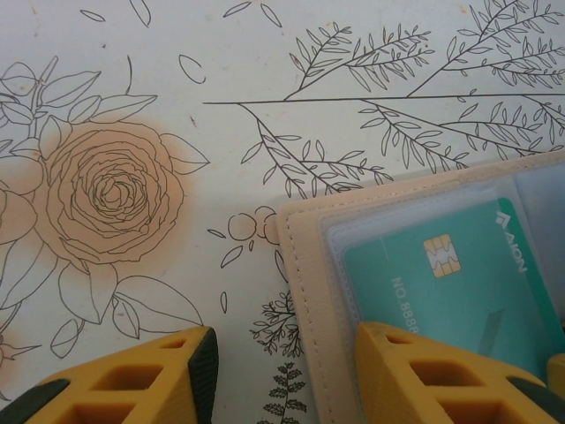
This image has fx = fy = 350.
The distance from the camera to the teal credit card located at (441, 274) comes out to 10.0 cm.
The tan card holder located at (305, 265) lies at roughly 10.2 cm from the camera.
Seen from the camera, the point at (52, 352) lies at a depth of 9.2 cm.
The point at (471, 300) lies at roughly 10.0 cm from the camera.
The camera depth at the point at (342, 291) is 10.1 cm.
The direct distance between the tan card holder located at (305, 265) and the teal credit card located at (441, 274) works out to 4.0 cm.
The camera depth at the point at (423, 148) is 11.1 cm.
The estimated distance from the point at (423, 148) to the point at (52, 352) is 12.3 cm.
